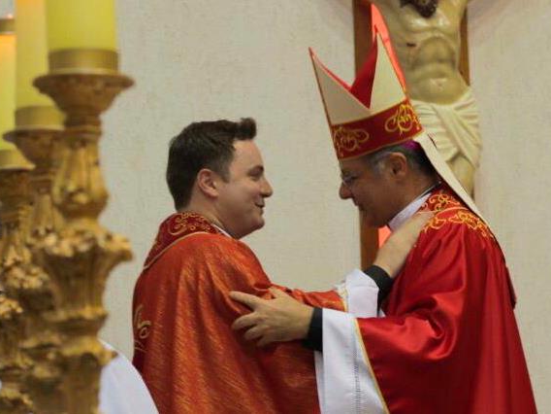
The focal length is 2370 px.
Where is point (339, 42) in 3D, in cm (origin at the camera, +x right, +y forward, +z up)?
(29, 1089, 76)

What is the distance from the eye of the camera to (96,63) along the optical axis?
121 inches

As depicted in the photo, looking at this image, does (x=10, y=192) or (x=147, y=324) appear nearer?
(x=10, y=192)

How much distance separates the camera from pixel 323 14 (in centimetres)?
1089

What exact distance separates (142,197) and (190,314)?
383 cm

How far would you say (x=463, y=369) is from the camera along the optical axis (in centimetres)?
634

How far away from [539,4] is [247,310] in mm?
5935

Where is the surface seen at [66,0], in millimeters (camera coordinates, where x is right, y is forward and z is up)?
(-267, 3034, 264)

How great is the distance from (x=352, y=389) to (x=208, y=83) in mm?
4240

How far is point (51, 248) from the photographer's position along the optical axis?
3.05 metres

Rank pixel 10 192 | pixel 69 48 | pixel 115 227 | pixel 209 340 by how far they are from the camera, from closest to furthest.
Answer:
pixel 69 48 < pixel 10 192 < pixel 209 340 < pixel 115 227

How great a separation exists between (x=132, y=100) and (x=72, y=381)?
6906 mm

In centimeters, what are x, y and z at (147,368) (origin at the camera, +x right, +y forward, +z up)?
(-34, 624, -42)

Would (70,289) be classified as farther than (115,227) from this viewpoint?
No

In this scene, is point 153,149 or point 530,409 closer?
point 530,409

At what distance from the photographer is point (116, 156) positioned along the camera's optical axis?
9.93 m

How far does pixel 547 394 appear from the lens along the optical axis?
11.5 m

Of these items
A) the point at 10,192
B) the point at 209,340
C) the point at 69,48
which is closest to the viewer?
the point at 69,48

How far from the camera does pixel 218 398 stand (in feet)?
20.1

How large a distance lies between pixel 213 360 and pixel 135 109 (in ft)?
13.2

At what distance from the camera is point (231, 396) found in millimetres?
6128

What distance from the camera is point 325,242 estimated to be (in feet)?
35.1

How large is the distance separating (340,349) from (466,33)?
5395 mm
